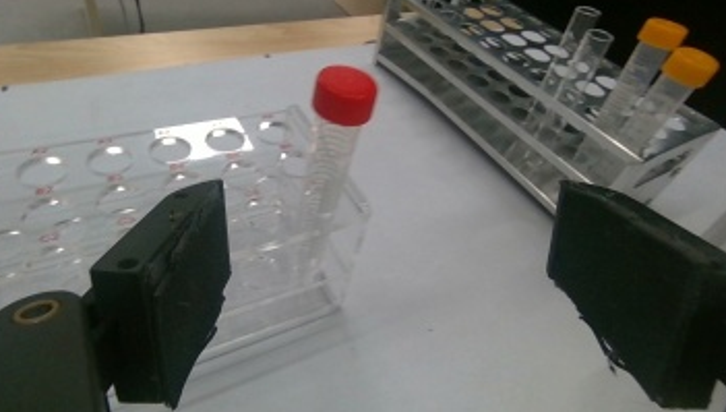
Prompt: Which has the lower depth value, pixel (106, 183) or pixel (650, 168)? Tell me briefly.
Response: Closer: pixel (106, 183)

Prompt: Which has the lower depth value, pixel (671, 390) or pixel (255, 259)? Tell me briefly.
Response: Closer: pixel (671, 390)

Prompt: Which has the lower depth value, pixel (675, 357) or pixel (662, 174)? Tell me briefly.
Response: Closer: pixel (675, 357)

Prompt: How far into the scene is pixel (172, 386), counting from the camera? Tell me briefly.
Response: 6.7 cm from the camera.

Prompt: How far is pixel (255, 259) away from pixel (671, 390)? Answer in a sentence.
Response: It's about 14.0 cm.

